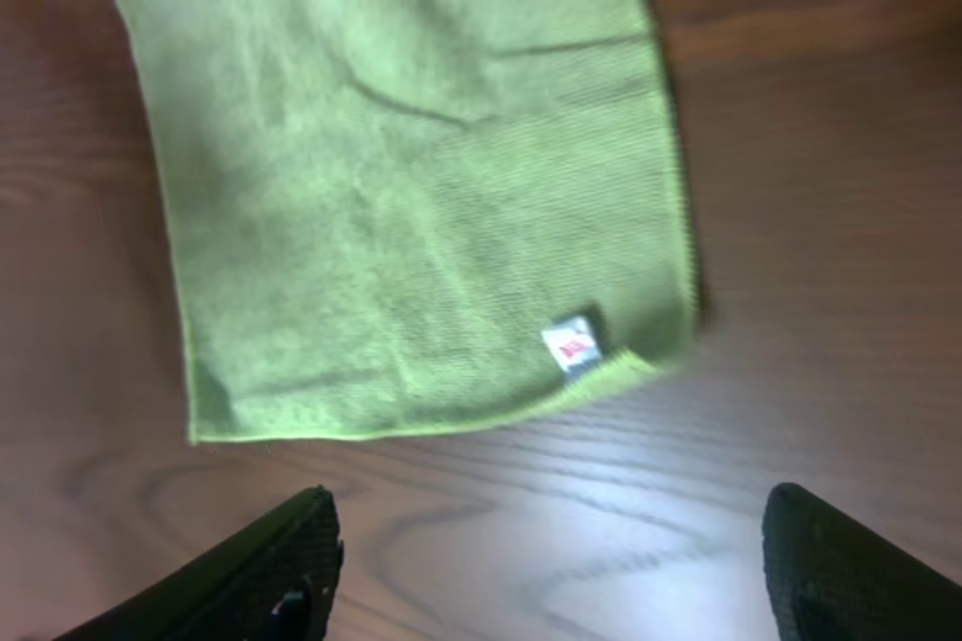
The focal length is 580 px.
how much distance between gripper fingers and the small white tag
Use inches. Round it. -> around 6 inches
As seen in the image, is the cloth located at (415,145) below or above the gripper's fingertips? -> above
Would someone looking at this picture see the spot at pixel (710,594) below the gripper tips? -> yes
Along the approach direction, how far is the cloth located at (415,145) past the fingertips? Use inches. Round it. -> around 8 inches
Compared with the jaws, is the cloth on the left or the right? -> left
